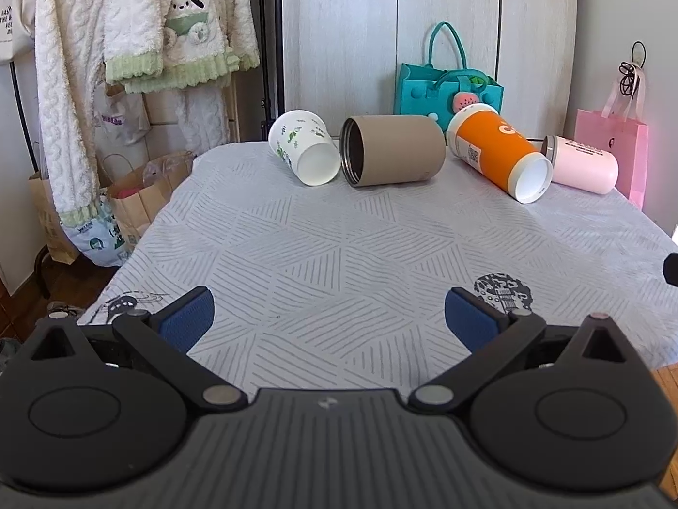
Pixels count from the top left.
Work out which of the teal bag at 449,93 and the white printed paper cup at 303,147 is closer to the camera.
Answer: white printed paper cup
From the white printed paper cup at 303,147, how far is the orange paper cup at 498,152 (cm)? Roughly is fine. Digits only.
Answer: 22
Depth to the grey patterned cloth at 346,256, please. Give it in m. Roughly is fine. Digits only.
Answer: 0.28
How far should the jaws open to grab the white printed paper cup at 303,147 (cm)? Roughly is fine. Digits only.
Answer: 6
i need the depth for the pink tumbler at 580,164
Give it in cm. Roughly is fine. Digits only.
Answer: 38
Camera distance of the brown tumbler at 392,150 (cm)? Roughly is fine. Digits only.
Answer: 36
